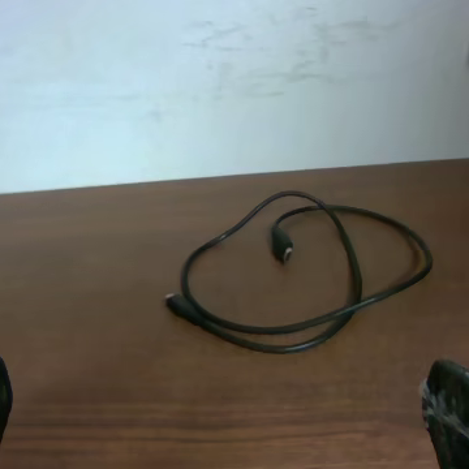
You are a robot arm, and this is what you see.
Q: Tell me which way, left or right, the TCP should go for the small connector seen at column 280, row 240.
A: From what I can see, right.
Q: How much reach is still needed along the approach axis to get level with the small connector seen at column 280, row 240?
A: Something like 0.325 m.
